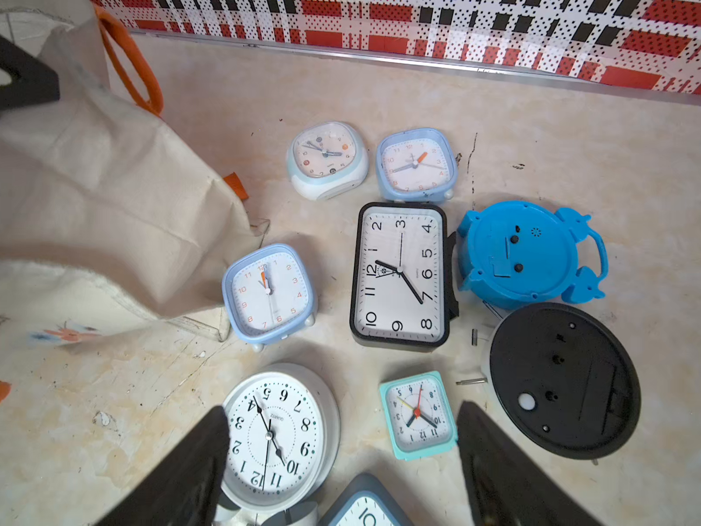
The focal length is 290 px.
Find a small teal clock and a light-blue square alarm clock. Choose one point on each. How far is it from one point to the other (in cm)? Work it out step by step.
Small teal clock: at (414, 399), depth ≈ 28.1 cm
Light-blue square alarm clock: at (268, 289), depth ≈ 31.7 cm
Offset across the image ≈ 17.5 cm
Depth offset = 31.7 - 28.1 = 3.6 cm
Total distance = √(offset across the image² + depth offset²) = √(17.5² + 3.6²) = 17.9 cm
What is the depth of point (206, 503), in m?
0.085
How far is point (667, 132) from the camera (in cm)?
38.4
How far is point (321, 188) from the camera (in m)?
0.366
